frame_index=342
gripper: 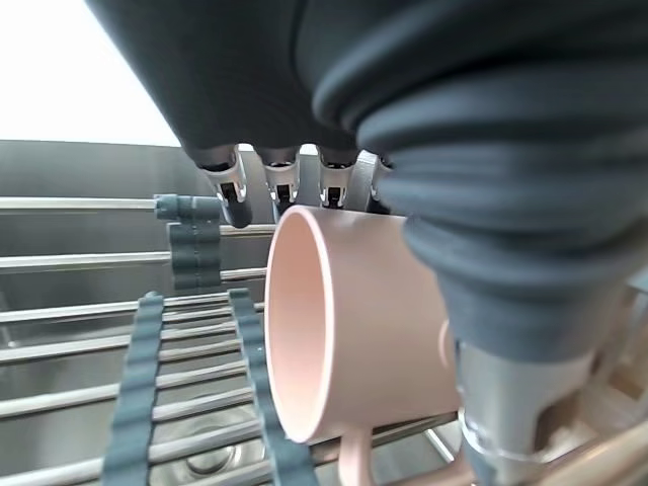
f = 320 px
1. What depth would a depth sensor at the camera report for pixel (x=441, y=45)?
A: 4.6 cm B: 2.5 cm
A
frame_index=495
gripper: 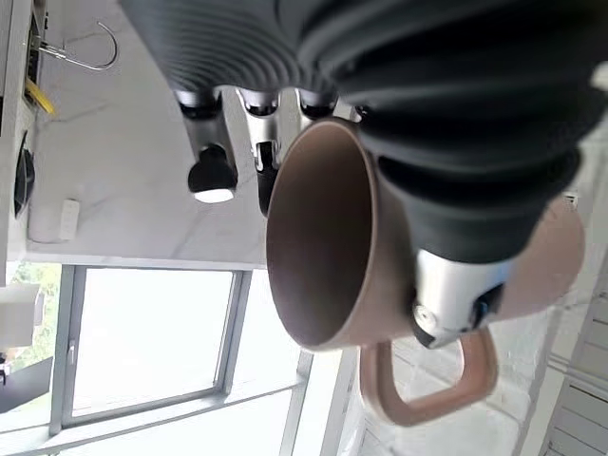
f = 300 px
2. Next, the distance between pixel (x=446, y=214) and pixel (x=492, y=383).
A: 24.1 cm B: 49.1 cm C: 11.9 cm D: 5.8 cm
C
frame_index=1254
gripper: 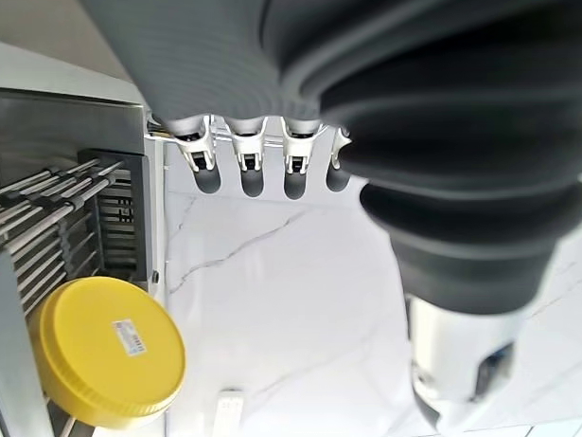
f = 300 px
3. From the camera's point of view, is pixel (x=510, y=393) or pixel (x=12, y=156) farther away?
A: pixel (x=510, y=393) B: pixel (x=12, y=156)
A
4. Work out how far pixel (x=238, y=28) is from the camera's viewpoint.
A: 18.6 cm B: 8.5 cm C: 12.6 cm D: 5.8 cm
D
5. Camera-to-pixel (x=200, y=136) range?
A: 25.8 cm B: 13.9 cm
B
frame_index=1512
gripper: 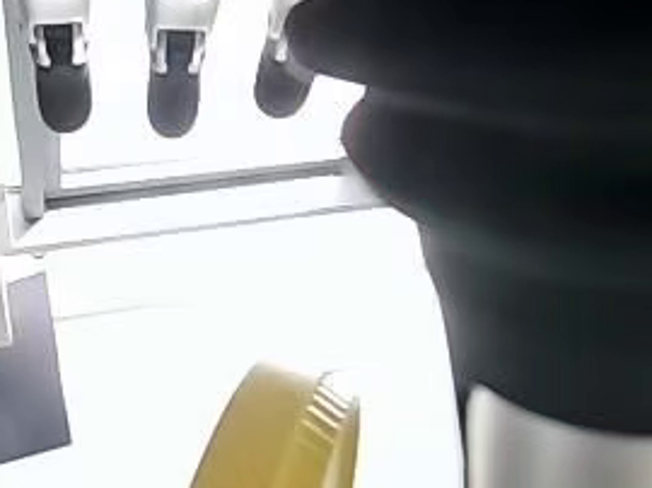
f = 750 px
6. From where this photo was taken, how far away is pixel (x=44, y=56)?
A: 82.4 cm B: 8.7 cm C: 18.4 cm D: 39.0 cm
C
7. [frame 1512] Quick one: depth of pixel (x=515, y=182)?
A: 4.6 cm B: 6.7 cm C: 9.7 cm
B
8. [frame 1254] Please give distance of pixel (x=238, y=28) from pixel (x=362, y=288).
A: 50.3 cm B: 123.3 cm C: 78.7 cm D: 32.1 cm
C
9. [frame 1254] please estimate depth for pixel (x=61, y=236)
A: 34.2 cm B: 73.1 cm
A
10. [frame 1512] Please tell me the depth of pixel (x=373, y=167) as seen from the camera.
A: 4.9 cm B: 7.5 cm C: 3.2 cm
B
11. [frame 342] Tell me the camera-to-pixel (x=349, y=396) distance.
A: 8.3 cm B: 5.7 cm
A
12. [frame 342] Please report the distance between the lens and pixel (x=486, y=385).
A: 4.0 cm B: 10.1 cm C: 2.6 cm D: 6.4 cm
D
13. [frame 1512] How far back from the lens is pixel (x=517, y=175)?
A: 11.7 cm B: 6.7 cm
B
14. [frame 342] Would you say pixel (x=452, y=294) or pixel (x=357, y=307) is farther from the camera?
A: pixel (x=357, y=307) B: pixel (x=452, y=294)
A
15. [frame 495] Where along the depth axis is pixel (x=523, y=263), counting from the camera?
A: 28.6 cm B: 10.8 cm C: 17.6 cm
B
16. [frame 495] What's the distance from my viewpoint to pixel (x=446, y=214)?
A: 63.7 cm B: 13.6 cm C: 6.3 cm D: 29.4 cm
C
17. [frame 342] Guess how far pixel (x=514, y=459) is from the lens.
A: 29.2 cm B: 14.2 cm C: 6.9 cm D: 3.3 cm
C
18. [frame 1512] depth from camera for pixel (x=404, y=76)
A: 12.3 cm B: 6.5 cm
B
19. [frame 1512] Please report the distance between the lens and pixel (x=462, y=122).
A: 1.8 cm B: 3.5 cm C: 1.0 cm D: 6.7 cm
D
